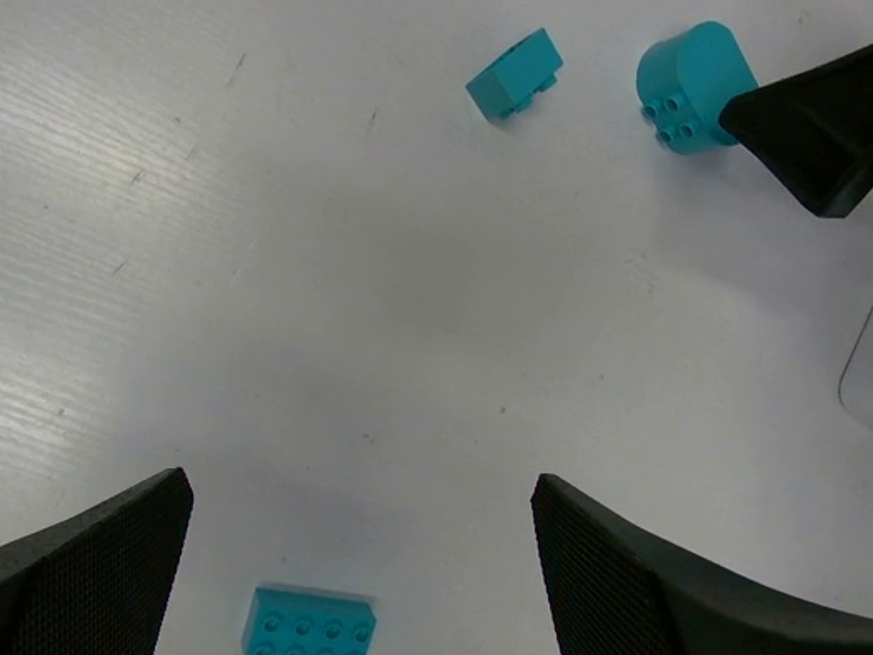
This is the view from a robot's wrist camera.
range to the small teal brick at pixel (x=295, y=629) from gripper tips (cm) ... 20.2
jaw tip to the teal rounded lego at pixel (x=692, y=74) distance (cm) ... 28.9
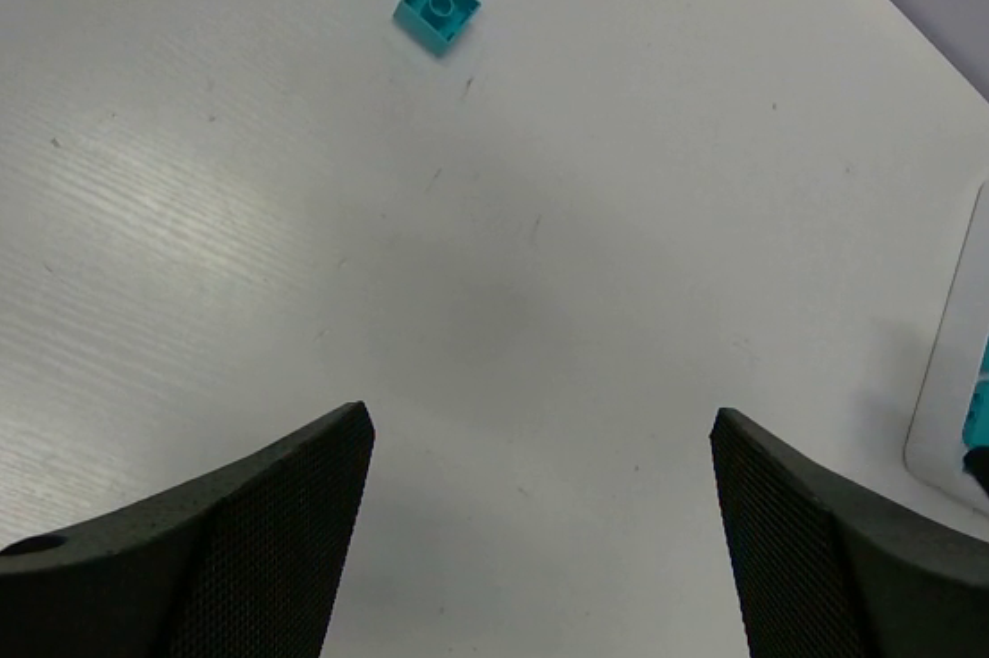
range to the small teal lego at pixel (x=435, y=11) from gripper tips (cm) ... 28.4
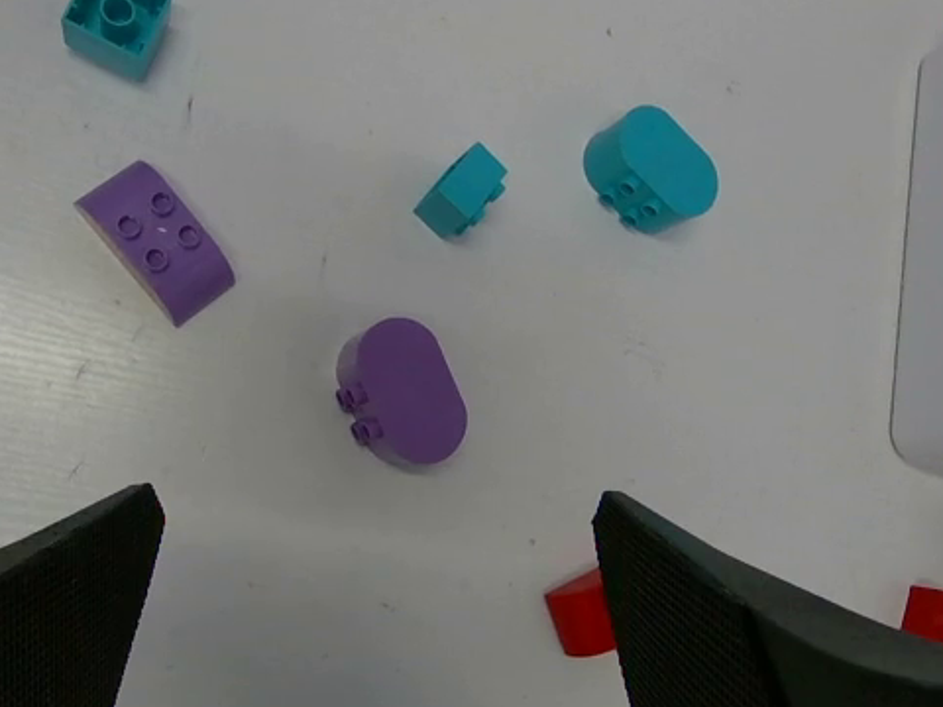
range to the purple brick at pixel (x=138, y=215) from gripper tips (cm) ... 19.7
